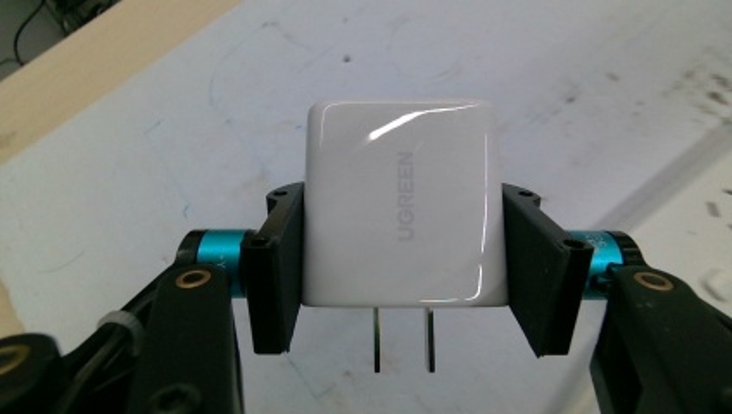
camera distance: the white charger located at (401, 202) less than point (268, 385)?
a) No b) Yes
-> b
